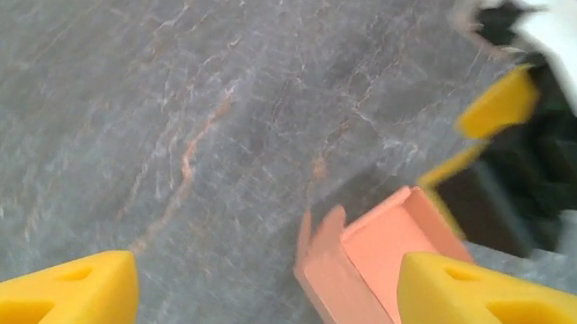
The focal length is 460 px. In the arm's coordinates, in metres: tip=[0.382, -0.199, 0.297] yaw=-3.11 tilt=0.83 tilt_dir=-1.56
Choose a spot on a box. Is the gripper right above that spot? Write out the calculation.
Box: pixel (387, 259)
Where the gripper would land: (265, 282)
Gap right in the picture ≈ 0.096 m
Gap up in the picture ≈ 0.016 m
Picture right, in the arm's axes = (cos(yaw), sin(yaw)) = (cos(-3.11), sin(-3.11)) = (-1.000, -0.032)
Picture up, in the arm's axes = (-sin(yaw), cos(yaw)) = (0.032, -1.000)
Move = gap right × picture right + gap up × picture up = 0.096 × (-1.000, -0.032) + 0.016 × (0.032, -1.000) = (-0.095, -0.019) m
Goal = tip + move = (0.382, -0.199) + (-0.095, -0.019) = (0.287, -0.218) m
Distance to move = √((-0.095)² + (-0.019)²) = 0.097 m
Lined up (within 0.02 m)? 0.097 ≥ 0.02, so no
